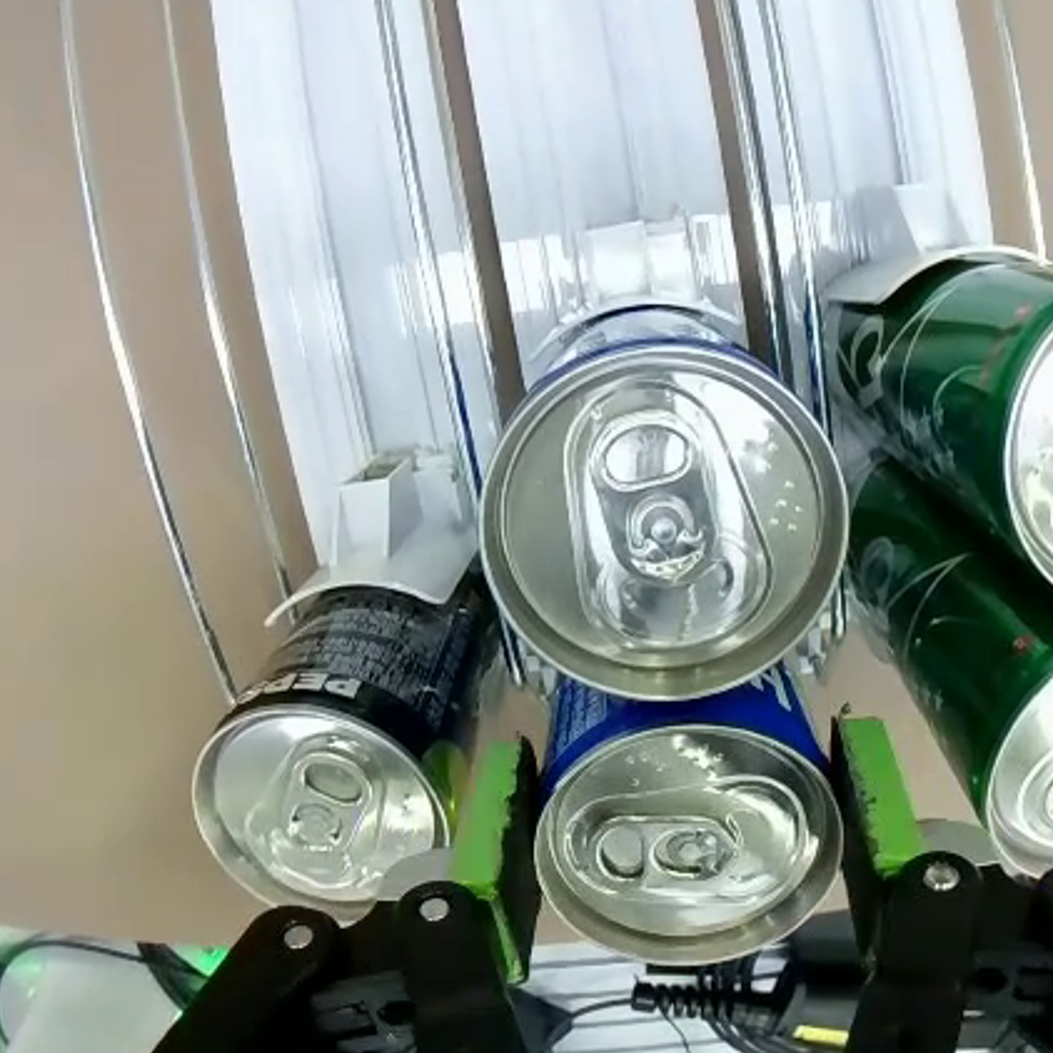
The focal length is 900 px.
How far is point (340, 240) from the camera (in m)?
0.24
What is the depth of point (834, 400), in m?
0.24
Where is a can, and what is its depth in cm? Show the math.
Pixel: (692, 834)
Edges: (537, 829), (836, 808)
Size in the image = sqrt((836 - 537)**2 + (829 - 808)**2) = 300 px
Physical size ~ 4.6 cm
Depth = focal length * physical size / size in the image = 900 * 4.6 / 300 = 13.8 cm
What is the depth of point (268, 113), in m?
0.23
